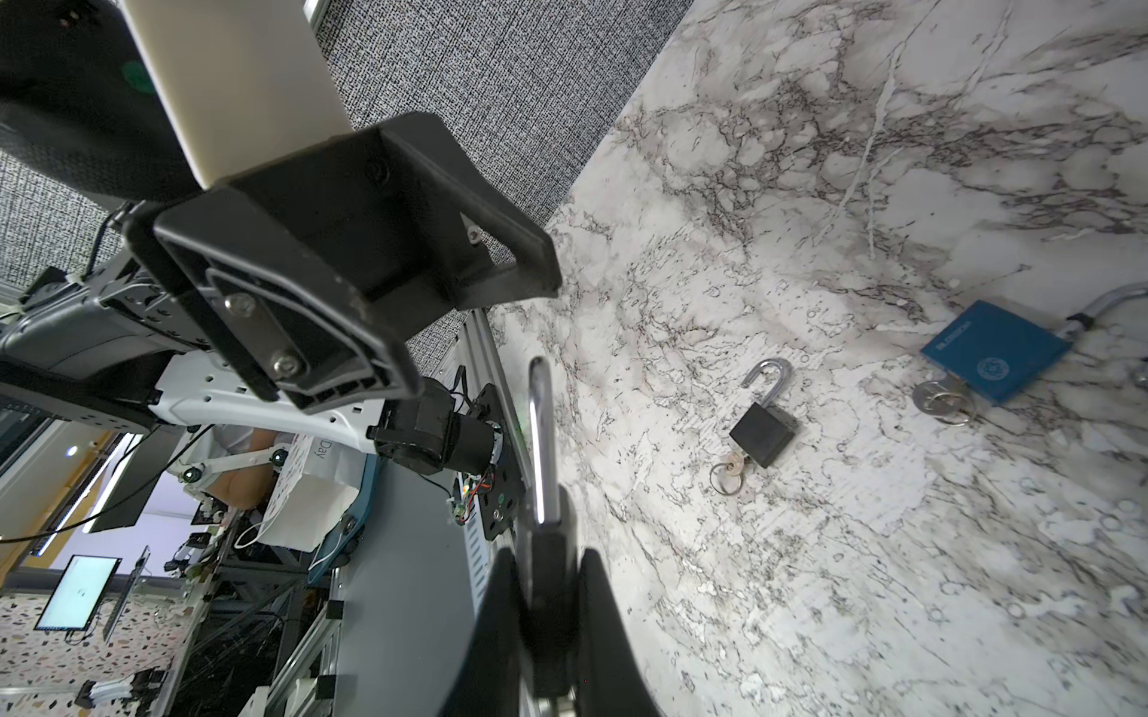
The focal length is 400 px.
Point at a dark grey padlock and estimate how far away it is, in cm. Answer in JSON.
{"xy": [763, 434], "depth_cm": 25.7}
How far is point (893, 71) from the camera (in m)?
0.292
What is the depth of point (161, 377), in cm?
36.1
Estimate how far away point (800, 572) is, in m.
0.224
